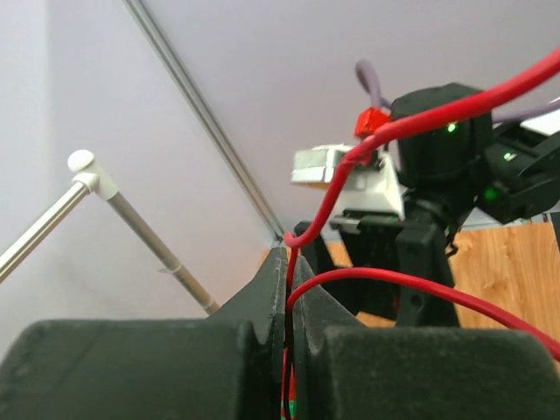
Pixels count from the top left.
Question: Tell me which of the spot at (93, 206) and the spot at (227, 108) is more distant from the lens.
A) the spot at (227, 108) B) the spot at (93, 206)
Answer: A

Question: Compute the norm of the vector from the spot at (202, 243) to the spot at (439, 66).
A) 1037 mm B) 1712 mm C) 628 mm
Answer: C

Question: The spot at (439, 66) further away than the spot at (202, 243)?
A) Yes B) No
Answer: B

Question: Can you tell if the spot at (392, 91) is closer to the camera than the spot at (430, 335)?
A) Yes B) No
Answer: B

Question: Now find how far the spot at (492, 80) is from the spot at (392, 91).
A) 182 mm B) 390 mm C) 836 mm
Answer: A

Question: Compute the depth of the spot at (492, 80) in camera coordinates.
A) 188 mm B) 1324 mm C) 361 mm D) 691 mm
Answer: D

Question: how far the spot at (227, 108) from the spot at (430, 335)
A) 460 mm B) 655 mm C) 323 mm D) 933 mm
Answer: D

